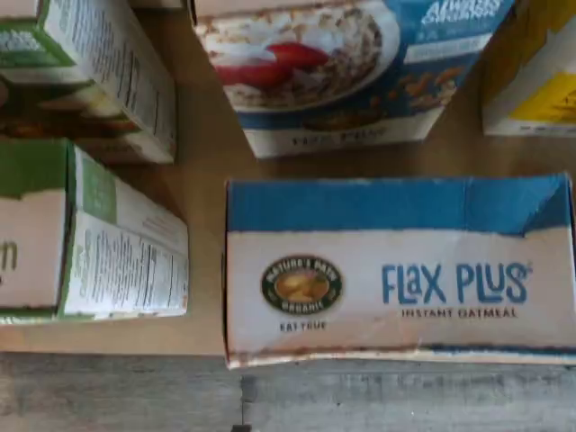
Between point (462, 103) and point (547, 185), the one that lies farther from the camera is point (462, 103).
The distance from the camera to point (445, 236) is 196 mm.
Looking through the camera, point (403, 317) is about 192 mm away.
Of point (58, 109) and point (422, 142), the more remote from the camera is point (422, 142).
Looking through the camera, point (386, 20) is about 219 mm away.
